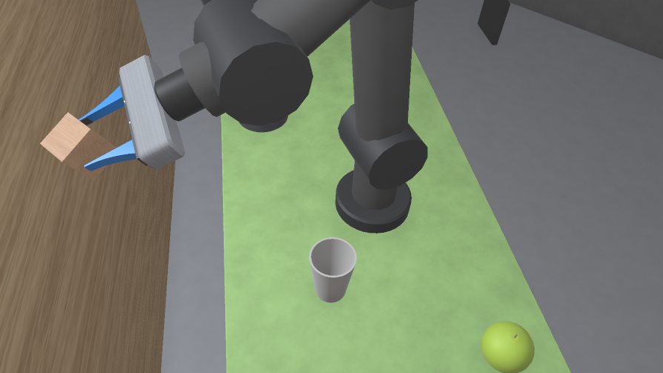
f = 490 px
### How far away does the cup at column 332, row 263 sit from the point where this was shot?
a. 0.260m
b. 0.457m
c. 0.804m
d. 0.148m
c. 0.804m

### Looking at this photo, what's the depth of the block at column 77, row 145?
a. 0.395m
b. 0.555m
b. 0.555m

### What's the depth to pixel column 306, row 42?
a. 0.894m
b. 0.546m
c. 2.396m
d. 1.464m
b. 0.546m

